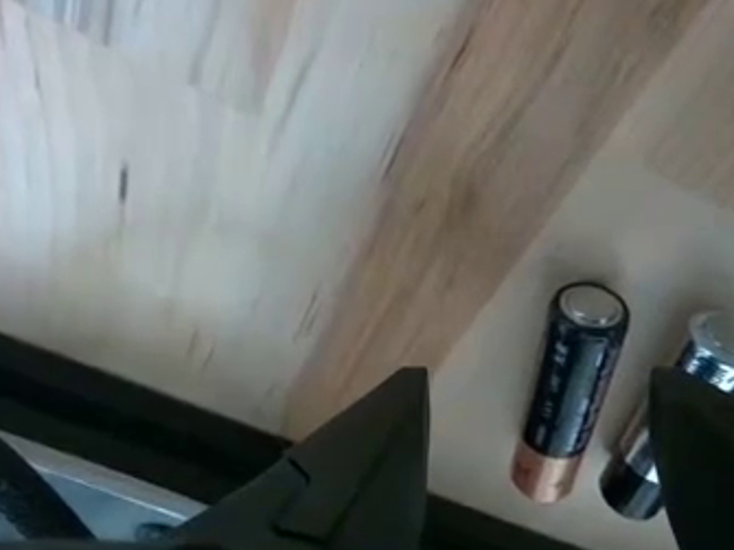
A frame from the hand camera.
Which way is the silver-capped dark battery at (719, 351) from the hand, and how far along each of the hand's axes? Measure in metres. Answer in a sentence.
The fingertips need to go 0.031 m to the right, 0.002 m up and 0.012 m forward.
